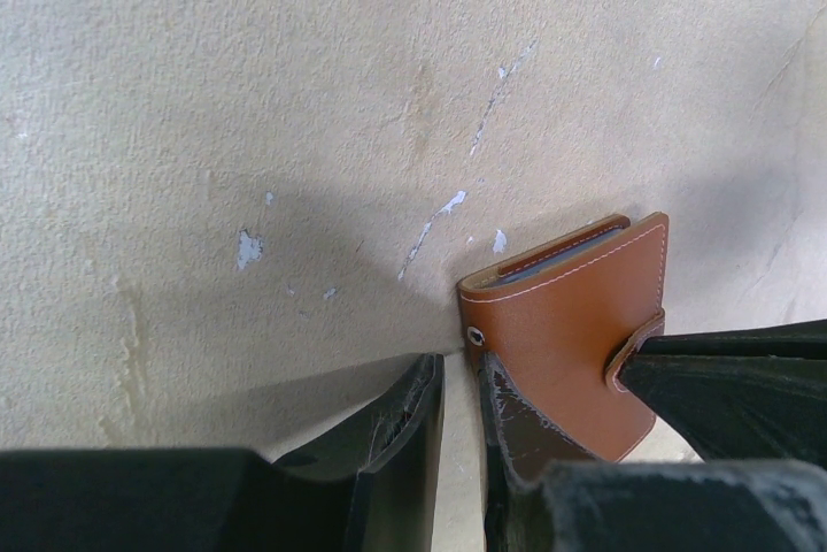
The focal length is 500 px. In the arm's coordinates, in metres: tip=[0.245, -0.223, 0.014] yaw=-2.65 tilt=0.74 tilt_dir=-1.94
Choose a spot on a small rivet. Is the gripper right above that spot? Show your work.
Small rivet: pixel (476, 335)
Where the gripper would land: (445, 352)
Gap right in the image ≈ 0.007 m
Gap up in the image ≈ 0.007 m
Image right, in the arm's axes = (cos(yaw), sin(yaw)) = (cos(-2.65), sin(-2.65)) = (-0.882, -0.472)
Image up, in the arm's axes = (-sin(yaw), cos(yaw)) = (0.472, -0.882)
Move = gap right · image right + gap up · image up = 0.007 · (-0.882, -0.472) + 0.007 · (0.472, -0.882) = (-0.003, -0.009) m
Goal = tip + move = (0.245, -0.223) + (-0.003, -0.009) = (0.242, -0.232) m
Distance to move = √((-0.003)² + (-0.009)²) = 0.009 m
Lined up (within 0.02 m)? 0.009 < 0.02, so yes
